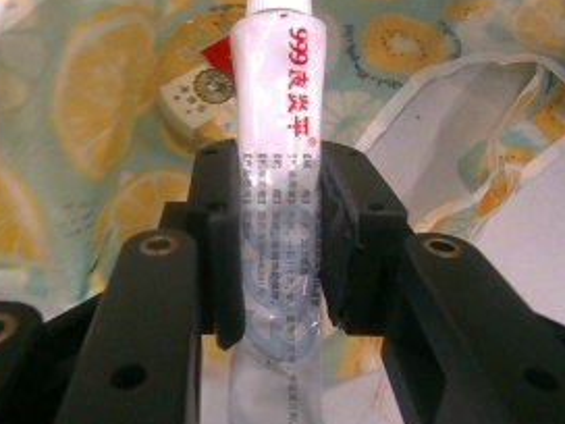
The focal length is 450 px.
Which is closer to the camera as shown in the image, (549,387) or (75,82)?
(549,387)

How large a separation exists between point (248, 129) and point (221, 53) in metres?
0.137

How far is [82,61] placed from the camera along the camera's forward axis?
0.130m

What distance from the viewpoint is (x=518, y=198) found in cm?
24.9

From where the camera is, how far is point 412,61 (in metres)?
0.256

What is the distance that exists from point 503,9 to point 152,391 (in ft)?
0.975

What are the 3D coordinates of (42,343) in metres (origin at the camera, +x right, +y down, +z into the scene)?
(-0.033, 0.018, 0.060)

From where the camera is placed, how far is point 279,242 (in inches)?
3.43

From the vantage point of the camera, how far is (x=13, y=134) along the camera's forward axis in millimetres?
129

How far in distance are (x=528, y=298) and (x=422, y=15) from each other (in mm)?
167

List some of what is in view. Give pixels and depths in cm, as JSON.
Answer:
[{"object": "tube", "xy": [275, 129], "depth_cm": 8.5}]

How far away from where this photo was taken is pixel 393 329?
81mm

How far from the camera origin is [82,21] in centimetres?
12.8

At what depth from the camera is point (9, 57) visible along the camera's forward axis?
0.409 feet

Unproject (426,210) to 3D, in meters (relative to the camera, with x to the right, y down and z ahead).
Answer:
(0.071, 0.000, 0.230)

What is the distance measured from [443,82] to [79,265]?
214mm

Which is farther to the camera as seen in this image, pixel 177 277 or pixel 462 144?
pixel 462 144

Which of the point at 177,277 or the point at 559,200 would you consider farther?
the point at 559,200
